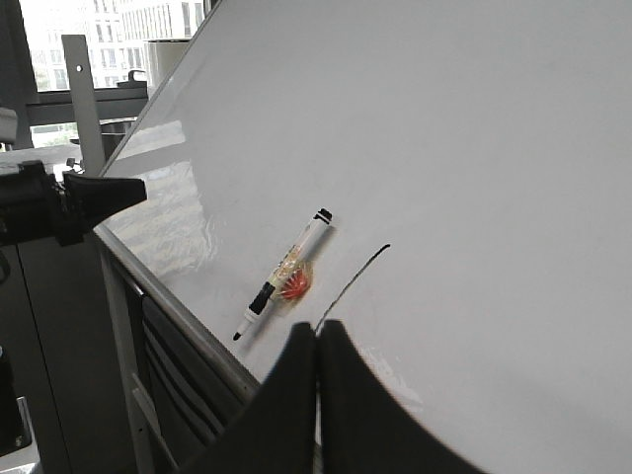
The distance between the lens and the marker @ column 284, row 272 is forty-three centimetres.
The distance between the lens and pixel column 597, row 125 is thirty-two centimetres.
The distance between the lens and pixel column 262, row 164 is fifty-six centimetres.
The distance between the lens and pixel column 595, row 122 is thirty-two centimetres.
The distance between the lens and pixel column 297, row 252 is forty-three centimetres.
